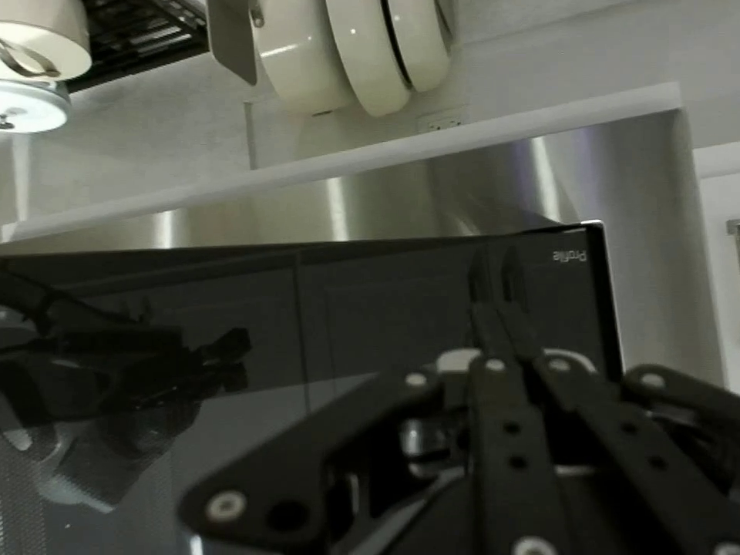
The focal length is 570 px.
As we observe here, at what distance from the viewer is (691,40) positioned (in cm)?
92.0

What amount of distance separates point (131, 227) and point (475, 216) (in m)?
0.364

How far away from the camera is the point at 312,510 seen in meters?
0.087

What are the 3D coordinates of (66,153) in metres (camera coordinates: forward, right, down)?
(1.509, -0.790, -0.325)

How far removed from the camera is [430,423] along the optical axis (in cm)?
12.0

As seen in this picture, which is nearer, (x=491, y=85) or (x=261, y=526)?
(x=261, y=526)

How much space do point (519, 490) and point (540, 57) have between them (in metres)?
1.066

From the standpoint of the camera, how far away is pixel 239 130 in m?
1.290

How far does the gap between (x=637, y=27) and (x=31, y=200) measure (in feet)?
4.974

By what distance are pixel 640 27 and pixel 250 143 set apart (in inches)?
31.80

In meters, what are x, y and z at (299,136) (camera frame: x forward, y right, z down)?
(1.228, -0.151, -0.305)

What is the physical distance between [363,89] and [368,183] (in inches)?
18.64

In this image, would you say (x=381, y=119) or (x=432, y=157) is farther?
(x=381, y=119)

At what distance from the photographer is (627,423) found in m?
0.097

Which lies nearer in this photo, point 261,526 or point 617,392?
point 261,526

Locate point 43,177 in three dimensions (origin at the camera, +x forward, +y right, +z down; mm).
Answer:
(1545, -870, -267)

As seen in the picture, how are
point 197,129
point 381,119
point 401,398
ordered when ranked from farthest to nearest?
1. point 197,129
2. point 381,119
3. point 401,398

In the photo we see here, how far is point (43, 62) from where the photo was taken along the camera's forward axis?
97.9cm

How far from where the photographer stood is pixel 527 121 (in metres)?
0.445

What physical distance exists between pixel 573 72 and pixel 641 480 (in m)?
1.039

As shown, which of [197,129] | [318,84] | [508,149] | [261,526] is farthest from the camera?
[197,129]

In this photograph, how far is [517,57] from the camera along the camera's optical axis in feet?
3.375

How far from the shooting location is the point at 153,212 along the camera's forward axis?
1.944 feet
